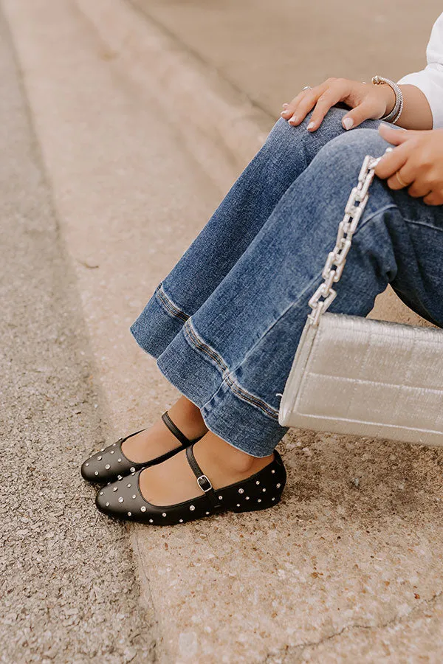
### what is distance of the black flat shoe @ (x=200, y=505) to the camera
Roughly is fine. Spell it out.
One thousand one hundred sixty-five millimetres.

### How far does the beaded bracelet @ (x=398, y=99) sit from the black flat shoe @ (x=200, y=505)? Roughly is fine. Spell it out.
Five hundred sixty-nine millimetres.

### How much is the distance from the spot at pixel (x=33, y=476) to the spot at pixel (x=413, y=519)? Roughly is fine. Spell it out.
Four hundred ninety-five millimetres.

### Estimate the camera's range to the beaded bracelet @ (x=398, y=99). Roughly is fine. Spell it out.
One thousand one hundred ninety-eight millimetres.

